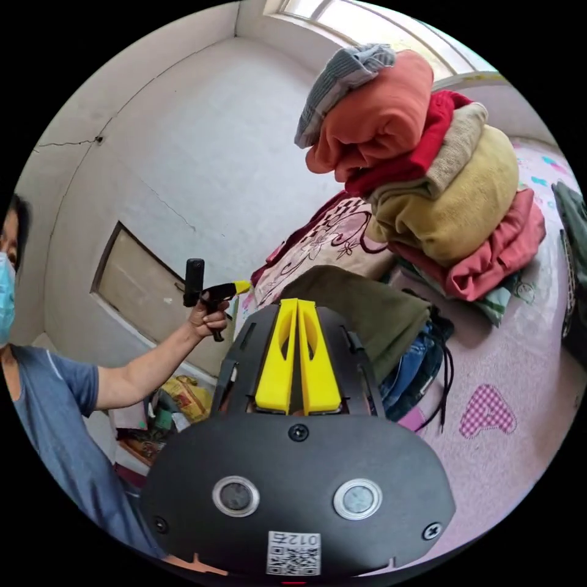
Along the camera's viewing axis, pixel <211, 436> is 0.04 m out.
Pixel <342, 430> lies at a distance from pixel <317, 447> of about 0.01 m.
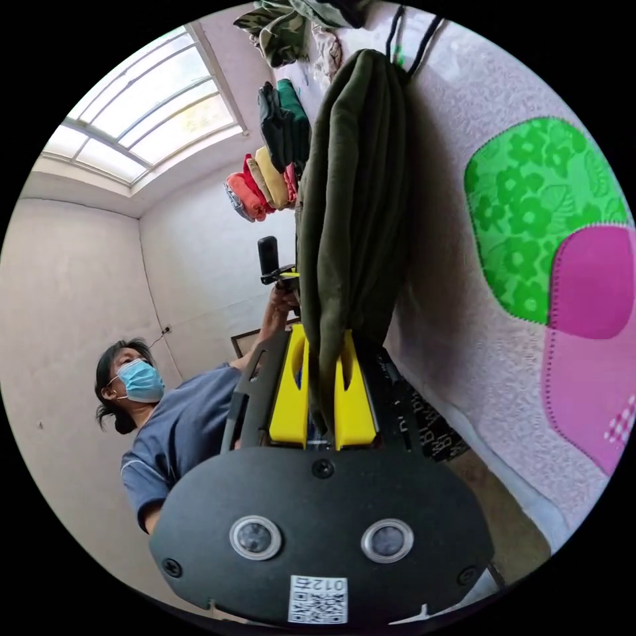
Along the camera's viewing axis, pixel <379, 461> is 0.04 m out.
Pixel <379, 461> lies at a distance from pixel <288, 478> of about 0.03 m.
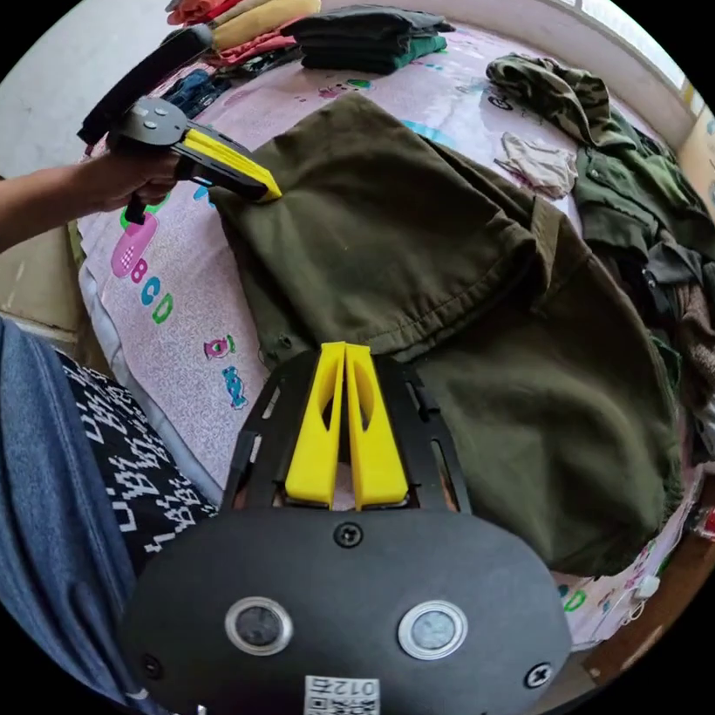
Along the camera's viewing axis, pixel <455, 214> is 0.22 m out.
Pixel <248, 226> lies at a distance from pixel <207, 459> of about 0.29 m.
